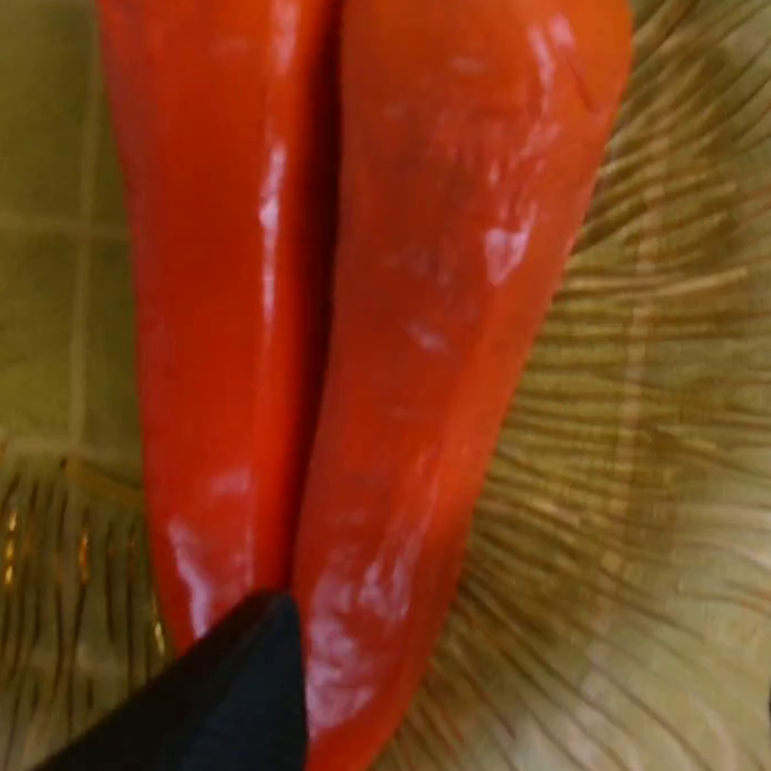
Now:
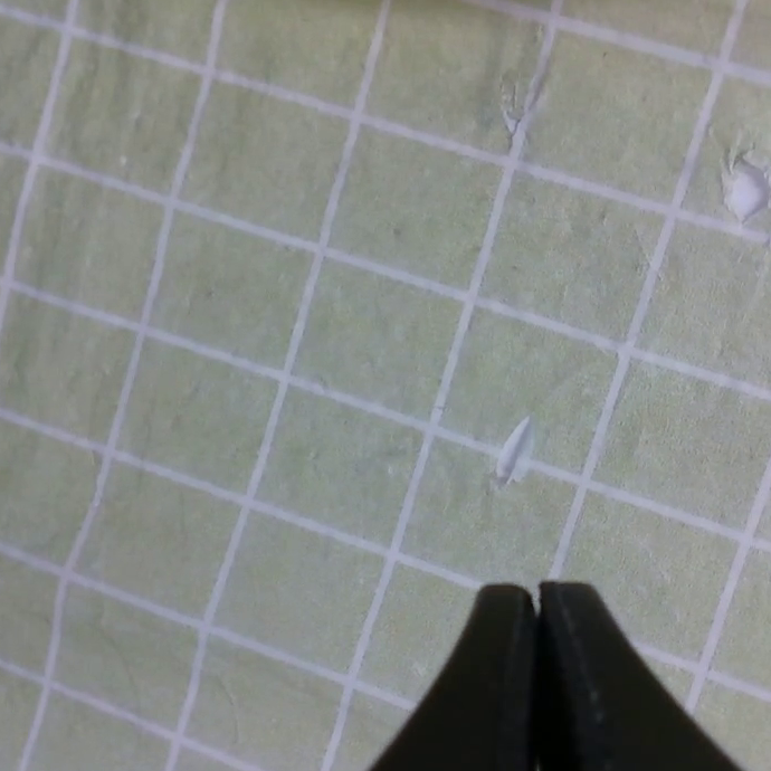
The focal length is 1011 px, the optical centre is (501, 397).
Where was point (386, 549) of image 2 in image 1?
out of view
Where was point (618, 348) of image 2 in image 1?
out of view
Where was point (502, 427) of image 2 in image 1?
out of view
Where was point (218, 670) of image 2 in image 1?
out of view
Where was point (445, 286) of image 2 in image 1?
out of view
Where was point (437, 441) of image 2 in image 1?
out of view
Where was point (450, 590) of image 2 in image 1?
out of view
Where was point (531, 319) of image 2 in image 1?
out of view
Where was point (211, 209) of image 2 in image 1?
out of view
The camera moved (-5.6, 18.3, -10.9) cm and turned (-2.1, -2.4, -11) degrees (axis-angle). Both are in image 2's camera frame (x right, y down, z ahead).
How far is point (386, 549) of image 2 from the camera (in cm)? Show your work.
Same point in image 1: out of view, so can't triangulate
Depth ≈ 31.1 cm
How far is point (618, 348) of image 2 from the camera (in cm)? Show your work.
Same point in image 1: out of view, so can't triangulate
Depth ≈ 29.4 cm
